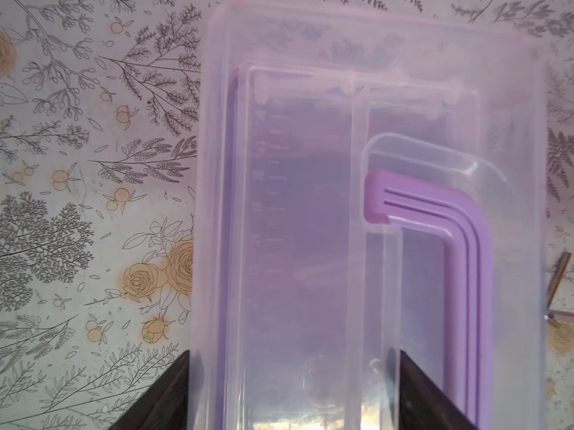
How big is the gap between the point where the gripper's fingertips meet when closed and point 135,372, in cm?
17.6

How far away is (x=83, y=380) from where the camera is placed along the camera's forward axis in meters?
0.192

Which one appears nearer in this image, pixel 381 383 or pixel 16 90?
pixel 381 383

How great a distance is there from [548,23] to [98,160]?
0.452m

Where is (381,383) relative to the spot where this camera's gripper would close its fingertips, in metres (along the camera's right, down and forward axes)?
(0.072, 0.068, 0.087)

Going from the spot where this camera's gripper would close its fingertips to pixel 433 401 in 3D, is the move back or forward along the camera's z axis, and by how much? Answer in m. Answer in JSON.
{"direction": "back", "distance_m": 0.029}

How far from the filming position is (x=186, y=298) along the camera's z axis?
20.3cm

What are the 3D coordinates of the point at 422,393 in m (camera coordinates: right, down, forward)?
(0.039, 0.048, 0.066)

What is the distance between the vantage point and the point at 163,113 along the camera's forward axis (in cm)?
21.1

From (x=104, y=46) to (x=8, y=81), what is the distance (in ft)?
0.252

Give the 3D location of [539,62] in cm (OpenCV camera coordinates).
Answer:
(26.1, -14.7, 24.8)

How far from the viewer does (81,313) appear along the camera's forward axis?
195mm

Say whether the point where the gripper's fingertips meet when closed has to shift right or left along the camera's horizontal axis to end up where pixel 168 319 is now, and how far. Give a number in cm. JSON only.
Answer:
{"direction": "left", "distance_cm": 10.0}

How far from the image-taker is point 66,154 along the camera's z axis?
202mm

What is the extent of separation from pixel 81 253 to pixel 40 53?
0.154 m

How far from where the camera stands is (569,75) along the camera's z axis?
0.821ft

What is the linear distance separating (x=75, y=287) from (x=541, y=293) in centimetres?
43.1

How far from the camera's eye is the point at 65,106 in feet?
0.671

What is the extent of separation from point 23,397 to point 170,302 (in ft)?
0.421

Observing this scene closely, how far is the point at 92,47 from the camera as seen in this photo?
0.686 ft

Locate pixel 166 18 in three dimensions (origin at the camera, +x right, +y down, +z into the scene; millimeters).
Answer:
(-103, -157, 216)

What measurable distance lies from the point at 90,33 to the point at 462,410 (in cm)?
36.9

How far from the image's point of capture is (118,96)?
209mm

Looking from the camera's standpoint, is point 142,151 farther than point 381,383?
Yes
